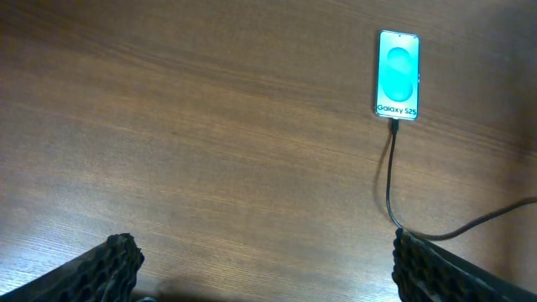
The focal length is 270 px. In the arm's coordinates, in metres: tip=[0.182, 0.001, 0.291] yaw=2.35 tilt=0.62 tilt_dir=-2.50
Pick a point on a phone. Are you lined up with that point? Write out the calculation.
Phone: at (398, 84)
Spot straight below the gripper: (246, 208)
Gap right in the picture ≈ 0.238 m
Gap up in the picture ≈ 0.197 m
Picture right, in the arm's axes = (cos(yaw), sin(yaw)) = (cos(2.35), sin(2.35)) = (-0.703, 0.711)
Picture up, in the arm's axes = (-sin(yaw), cos(yaw)) = (-0.711, -0.703)
Move = gap right × picture right + gap up × picture up = 0.238 × (-0.703, 0.711) + 0.197 × (-0.711, -0.703) = (-0.307, 0.031) m
Target = tip + move = (0.182, 0.001) + (-0.307, 0.031) = (-0.125, 0.032) m
Distance to move = √((-0.307)² + 0.031²) = 0.309 m
Lined up (within 0.02 m)? 0.309 ≥ 0.02, so no
